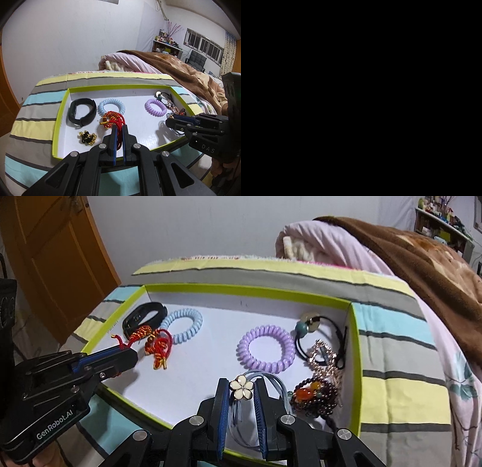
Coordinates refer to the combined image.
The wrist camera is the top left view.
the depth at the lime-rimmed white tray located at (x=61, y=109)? About 0.140 meters.
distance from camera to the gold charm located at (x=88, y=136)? About 0.128 meters.
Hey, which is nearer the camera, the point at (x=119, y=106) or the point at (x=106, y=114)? The point at (x=106, y=114).
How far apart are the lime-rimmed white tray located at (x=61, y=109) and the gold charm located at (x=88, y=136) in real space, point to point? About 0.069 meters.
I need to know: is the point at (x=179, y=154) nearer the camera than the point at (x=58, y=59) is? Yes.
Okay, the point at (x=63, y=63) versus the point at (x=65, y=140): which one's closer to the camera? The point at (x=65, y=140).
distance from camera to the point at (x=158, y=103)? About 0.219 meters.
